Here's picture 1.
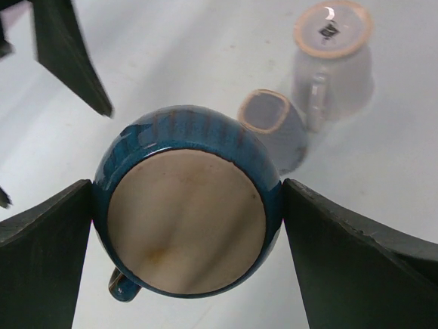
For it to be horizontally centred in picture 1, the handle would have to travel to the right.
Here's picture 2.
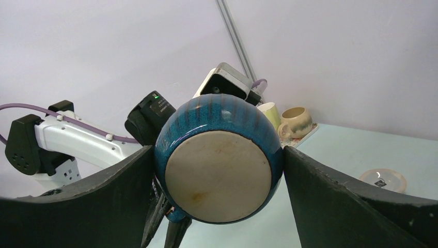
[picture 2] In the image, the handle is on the right.
